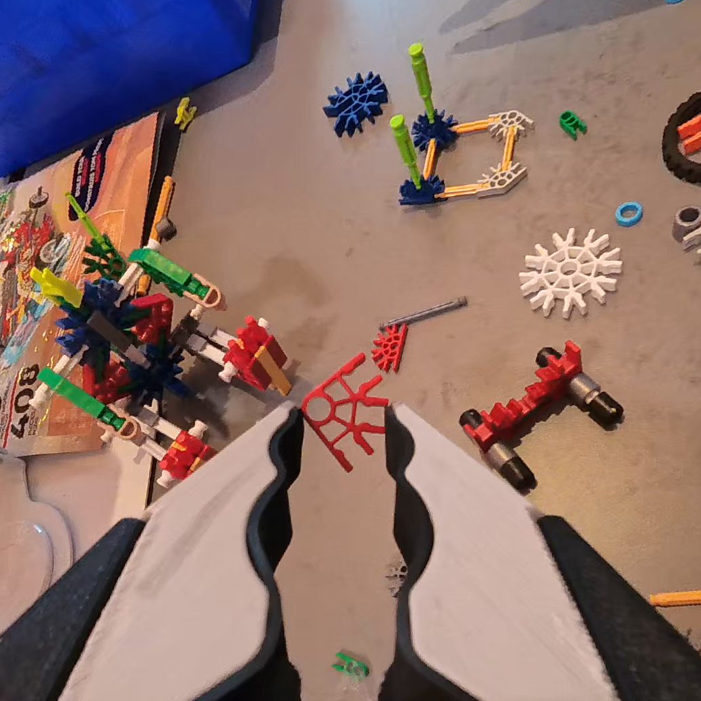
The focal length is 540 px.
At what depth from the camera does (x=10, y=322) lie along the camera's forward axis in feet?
1.292

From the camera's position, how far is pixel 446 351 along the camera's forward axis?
0.243m

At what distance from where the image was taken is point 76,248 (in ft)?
1.244

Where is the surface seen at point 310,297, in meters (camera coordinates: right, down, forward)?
(-0.021, -0.022, 0.292)

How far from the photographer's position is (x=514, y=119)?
0.284 metres

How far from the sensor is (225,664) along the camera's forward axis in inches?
2.44

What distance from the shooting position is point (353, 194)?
313 millimetres

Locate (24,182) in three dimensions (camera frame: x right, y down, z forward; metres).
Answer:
(-0.254, -0.122, 0.461)

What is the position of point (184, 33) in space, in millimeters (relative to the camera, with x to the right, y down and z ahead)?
(-104, -188, 392)

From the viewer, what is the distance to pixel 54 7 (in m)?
0.378

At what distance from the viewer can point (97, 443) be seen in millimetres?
297

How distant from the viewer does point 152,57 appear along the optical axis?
0.409 m
